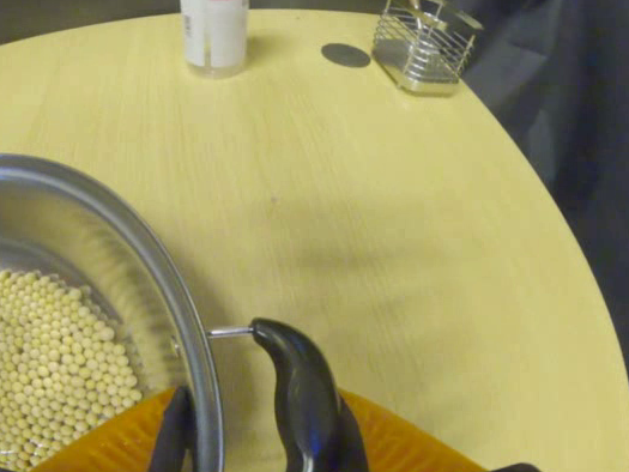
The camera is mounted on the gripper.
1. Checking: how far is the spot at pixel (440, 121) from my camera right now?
From where the picture was taken, the spot at pixel (440, 121) is about 35.4 cm away.
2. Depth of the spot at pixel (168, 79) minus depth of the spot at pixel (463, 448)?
The spot at pixel (168, 79) sits deeper in the scene than the spot at pixel (463, 448), by 12.3 cm.
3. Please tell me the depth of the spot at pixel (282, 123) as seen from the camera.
From the lens, the spot at pixel (282, 123) is about 30.8 cm away.
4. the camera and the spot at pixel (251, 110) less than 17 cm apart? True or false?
false
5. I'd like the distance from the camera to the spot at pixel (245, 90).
Along the camera's viewing axis, the spot at pixel (245, 90) is 32.5 cm out.
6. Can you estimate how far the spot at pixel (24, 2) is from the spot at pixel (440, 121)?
The straight-line distance between the spot at pixel (440, 121) and the spot at pixel (24, 2) is 51.4 cm.
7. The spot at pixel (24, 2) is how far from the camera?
Seen from the camera, the spot at pixel (24, 2) lies at a depth of 28.2 cm.
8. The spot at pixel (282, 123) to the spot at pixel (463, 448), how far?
The distance from the spot at pixel (282, 123) to the spot at pixel (463, 448) is 30.6 cm.
